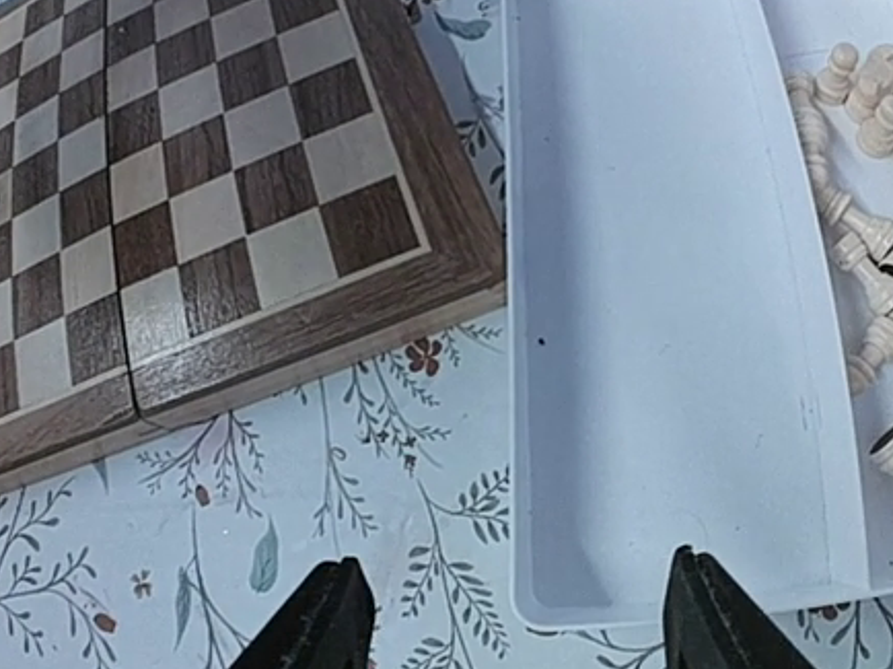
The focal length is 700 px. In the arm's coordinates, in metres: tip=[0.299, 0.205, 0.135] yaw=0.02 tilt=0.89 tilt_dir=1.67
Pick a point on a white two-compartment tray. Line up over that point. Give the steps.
White two-compartment tray: at (686, 412)
Where the gripper would land: (552, 566)
Offset right in the image ≈ 0.047 m
Offset up in the image ≈ 0.048 m
Image right, in the arm's axes = (cos(yaw), sin(yaw)) = (cos(0.02), sin(0.02)) = (1.000, 0.020)
Image up, in the arm's axes = (-sin(yaw), cos(yaw)) = (-0.020, 1.000)
Move = offset right * image right + offset up * image up = 0.047 * (1.000, 0.020) + 0.048 * (-0.020, 1.000) = (0.046, 0.049) m
Target = tip + move = (0.299, 0.205) + (0.046, 0.049) = (0.345, 0.254) m
Length of the move = sqrt(0.046^2 + 0.049^2) = 0.067 m
Already lined up (within 0.02 m)? 0.067 >= 0.02, so no
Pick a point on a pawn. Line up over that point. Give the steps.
Pawn: at (836, 77)
Where the gripper would land: (552, 566)
Offset right in the image ≈ 0.128 m
Offset up in the image ≈ 0.175 m
Image right, in the arm's axes = (cos(yaw), sin(yaw)) = (cos(0.02), sin(0.02)) = (1.000, 0.020)
Image up, in the arm's axes = (-sin(yaw), cos(yaw)) = (-0.020, 1.000)
Move = offset right * image right + offset up * image up = 0.128 * (1.000, 0.020) + 0.175 * (-0.020, 1.000) = (0.124, 0.178) m
Target = tip + move = (0.299, 0.205) + (0.124, 0.178) = (0.423, 0.383) m
Length of the move = sqrt(0.124^2 + 0.178^2) = 0.217 m
Already lined up (within 0.02 m)? 0.217 >= 0.02, so no
